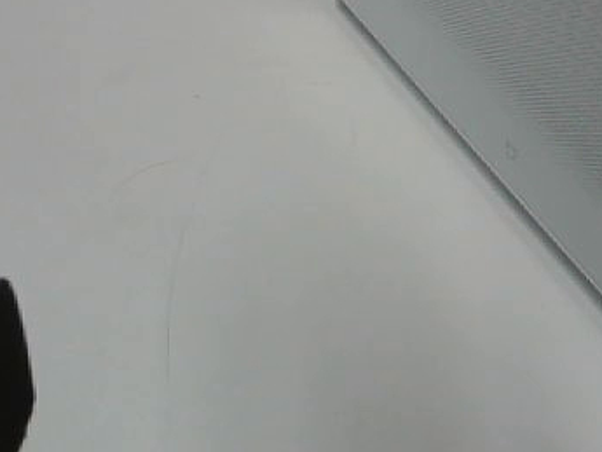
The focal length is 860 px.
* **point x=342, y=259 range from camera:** 42.9 centimetres.
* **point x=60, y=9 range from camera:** 53.8 centimetres.
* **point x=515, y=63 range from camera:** 39.2 centimetres.
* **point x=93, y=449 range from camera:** 37.8 centimetres.
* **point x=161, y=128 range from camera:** 48.0 centimetres.
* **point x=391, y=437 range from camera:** 37.7 centimetres.
